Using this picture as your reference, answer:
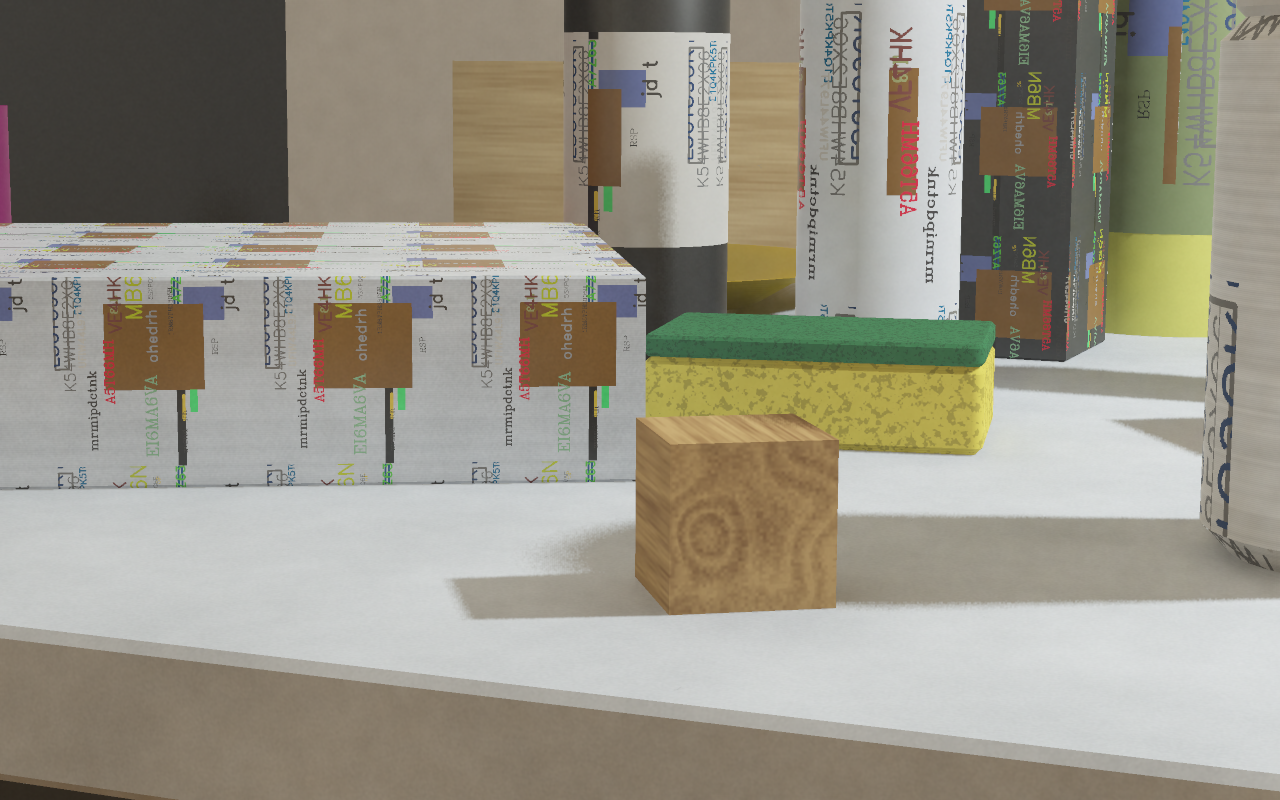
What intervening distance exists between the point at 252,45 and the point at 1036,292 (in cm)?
71.8

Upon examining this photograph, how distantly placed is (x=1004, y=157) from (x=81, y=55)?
0.614 meters

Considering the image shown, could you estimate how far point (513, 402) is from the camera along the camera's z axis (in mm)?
550

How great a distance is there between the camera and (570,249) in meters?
0.626

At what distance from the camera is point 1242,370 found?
0.458m

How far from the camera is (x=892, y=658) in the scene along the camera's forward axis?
39.1cm

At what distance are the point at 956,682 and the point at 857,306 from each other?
1.099 ft

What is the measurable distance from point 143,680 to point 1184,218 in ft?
1.850

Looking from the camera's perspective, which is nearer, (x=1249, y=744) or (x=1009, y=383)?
(x=1249, y=744)

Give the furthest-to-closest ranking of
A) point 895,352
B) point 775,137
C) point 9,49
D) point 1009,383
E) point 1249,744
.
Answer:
point 775,137 → point 9,49 → point 1009,383 → point 895,352 → point 1249,744

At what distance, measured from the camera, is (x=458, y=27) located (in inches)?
160.59

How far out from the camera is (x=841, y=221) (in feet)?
2.297

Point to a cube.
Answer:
(736, 513)

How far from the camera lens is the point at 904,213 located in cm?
69.6

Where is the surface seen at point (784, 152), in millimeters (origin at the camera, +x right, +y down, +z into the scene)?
(83, -142, 1277)

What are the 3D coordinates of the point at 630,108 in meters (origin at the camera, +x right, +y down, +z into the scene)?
(-0.003, -0.102, 0.777)

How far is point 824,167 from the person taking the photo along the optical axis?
0.702 m

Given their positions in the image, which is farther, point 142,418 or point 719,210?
point 719,210
